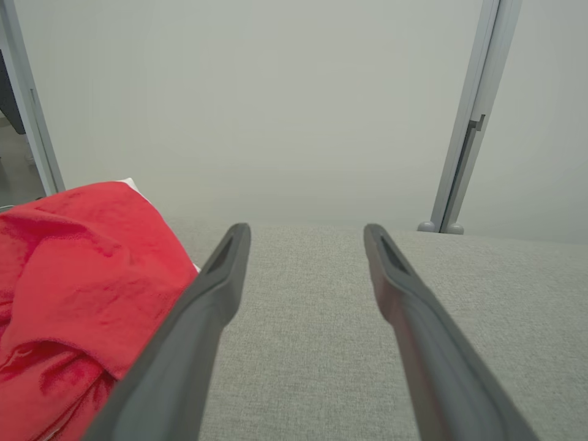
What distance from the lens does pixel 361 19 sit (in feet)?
1.782

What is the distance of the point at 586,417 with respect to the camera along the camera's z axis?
7.43 inches

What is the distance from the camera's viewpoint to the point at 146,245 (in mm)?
275

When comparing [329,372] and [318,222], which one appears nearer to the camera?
[329,372]

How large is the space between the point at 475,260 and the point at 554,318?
0.104m

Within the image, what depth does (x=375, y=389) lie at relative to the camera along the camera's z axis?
0.711 ft

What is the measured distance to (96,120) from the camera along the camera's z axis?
0.715m

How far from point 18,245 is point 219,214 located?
56.3 centimetres

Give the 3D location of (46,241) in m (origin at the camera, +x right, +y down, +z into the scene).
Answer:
(-0.182, 0.015, 0.230)

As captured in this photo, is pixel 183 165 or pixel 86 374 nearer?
pixel 86 374

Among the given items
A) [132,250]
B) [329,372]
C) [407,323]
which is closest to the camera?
[407,323]

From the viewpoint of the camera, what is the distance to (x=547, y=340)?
24.7cm

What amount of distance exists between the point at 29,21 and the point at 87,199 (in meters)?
0.652

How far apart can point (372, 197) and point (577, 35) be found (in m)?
0.497

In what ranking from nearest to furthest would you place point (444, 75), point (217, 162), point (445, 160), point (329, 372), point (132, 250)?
point (329, 372)
point (132, 250)
point (444, 75)
point (445, 160)
point (217, 162)

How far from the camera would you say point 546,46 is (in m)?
0.510

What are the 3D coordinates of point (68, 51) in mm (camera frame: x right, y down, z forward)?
(-484, -362, 649)

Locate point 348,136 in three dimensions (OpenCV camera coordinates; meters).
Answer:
(0.119, -0.183, 0.647)

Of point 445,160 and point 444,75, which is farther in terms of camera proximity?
point 445,160

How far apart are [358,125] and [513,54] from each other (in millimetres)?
322

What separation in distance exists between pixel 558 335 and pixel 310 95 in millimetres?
558

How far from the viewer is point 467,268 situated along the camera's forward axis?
34.3 cm

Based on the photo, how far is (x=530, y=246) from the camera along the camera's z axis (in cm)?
39.5
